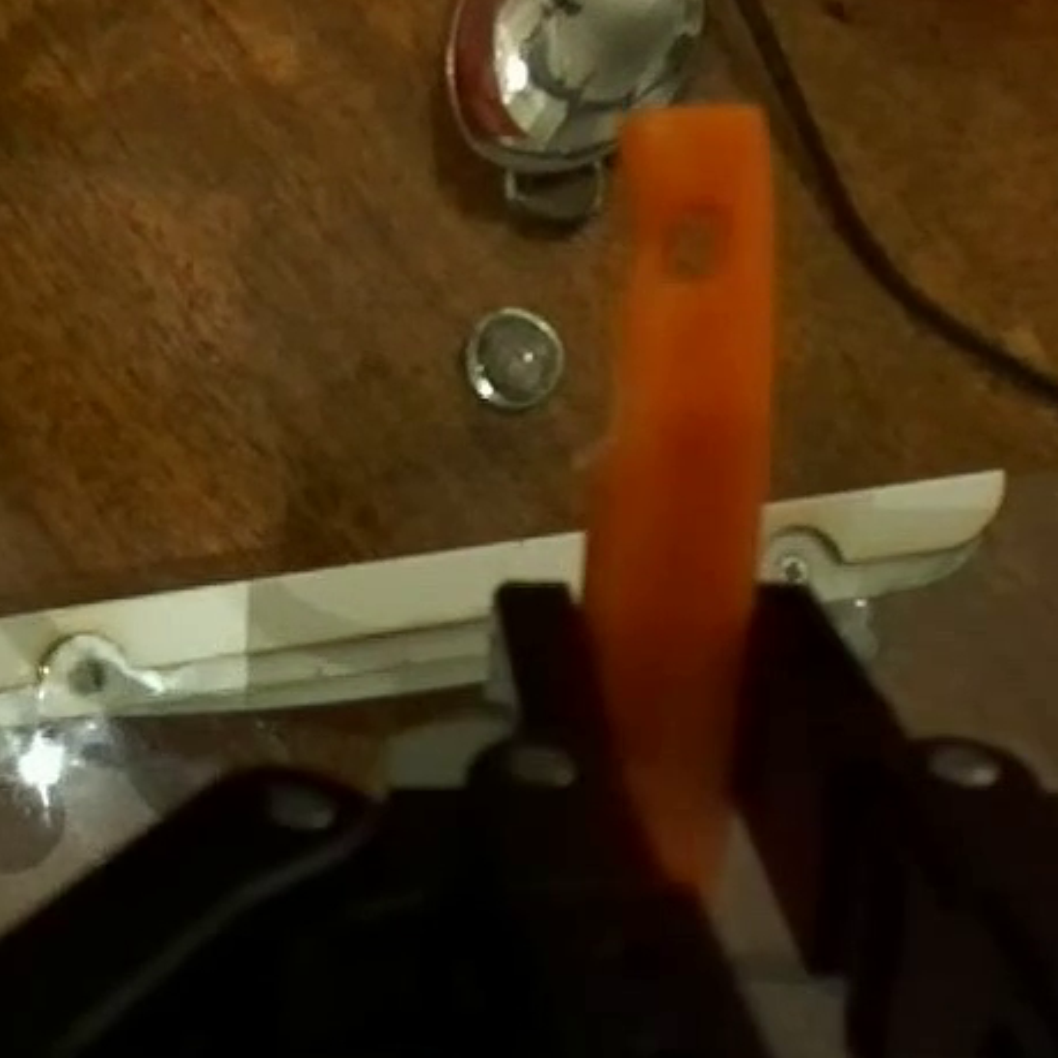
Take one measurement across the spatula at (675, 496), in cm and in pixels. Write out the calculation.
True span ≈ 1.5 cm
Opposite edges: (593, 489), (765, 504)
Span in the image = √((765 - 593)² + (504 - 489)²) = 173 px
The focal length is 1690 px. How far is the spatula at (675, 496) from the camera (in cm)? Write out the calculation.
Distance = focal length × true span / span in the image = 1690 × 1.5 / 173 = 14.7 cm
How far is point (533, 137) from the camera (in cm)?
29.9
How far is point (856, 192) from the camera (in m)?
0.330
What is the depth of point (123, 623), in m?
0.277
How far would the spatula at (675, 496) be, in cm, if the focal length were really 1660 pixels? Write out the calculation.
Distance = focal length × true span / span in the image = 1660 × 1.5 / 173 = 14.4 cm
